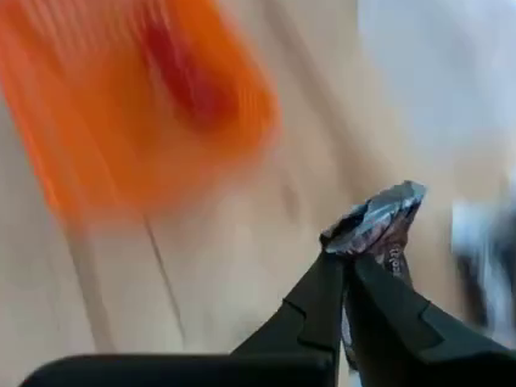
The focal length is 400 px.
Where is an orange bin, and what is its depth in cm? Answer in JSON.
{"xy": [139, 97], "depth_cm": 25.4}
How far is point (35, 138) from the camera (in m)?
0.193
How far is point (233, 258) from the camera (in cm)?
22.9
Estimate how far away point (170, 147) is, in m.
0.244
